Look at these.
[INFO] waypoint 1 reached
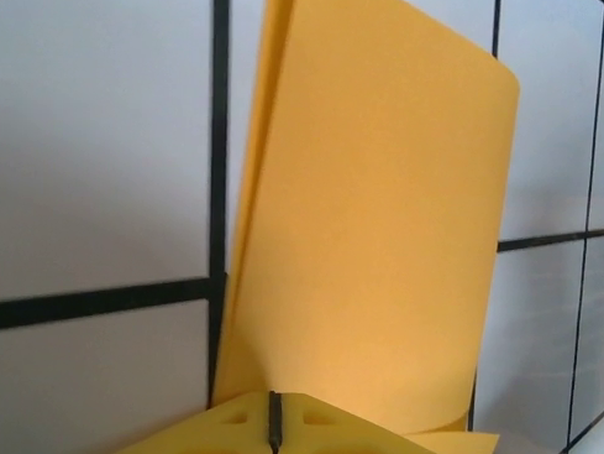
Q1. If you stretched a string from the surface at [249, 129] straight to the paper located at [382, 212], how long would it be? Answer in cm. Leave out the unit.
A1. 4.3

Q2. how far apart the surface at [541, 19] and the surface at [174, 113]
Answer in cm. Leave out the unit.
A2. 14.9

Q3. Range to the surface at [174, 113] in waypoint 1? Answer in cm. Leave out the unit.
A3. 7.7

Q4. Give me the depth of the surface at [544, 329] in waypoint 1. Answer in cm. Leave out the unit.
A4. 19.9

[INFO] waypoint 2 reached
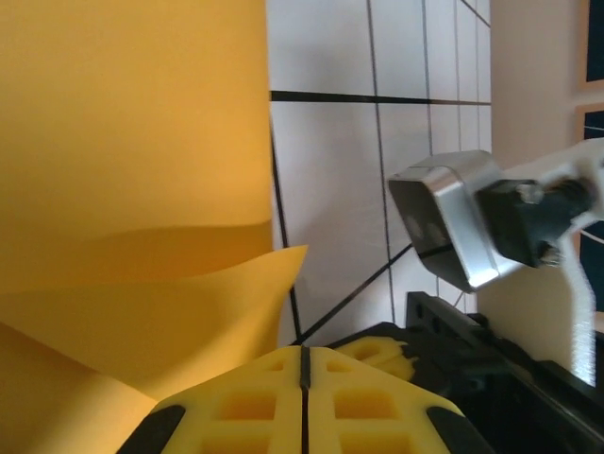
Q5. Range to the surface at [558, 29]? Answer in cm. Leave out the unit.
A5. 51.2

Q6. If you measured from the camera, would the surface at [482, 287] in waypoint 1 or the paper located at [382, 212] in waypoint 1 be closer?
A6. paper located at [382, 212] in waypoint 1

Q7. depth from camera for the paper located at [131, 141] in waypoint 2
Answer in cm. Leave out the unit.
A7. 9.6

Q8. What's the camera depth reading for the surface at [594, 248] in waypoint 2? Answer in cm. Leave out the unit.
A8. 55.8

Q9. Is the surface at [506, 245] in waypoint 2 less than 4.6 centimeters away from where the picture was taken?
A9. nope

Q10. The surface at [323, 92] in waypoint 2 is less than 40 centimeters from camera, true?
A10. yep

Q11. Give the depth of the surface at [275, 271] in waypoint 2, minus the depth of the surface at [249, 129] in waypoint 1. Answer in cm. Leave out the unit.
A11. 5.0

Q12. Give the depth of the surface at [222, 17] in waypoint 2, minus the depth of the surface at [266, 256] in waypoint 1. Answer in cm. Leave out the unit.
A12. 2.3

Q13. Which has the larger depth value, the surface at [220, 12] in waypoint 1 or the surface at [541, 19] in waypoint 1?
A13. surface at [541, 19] in waypoint 1

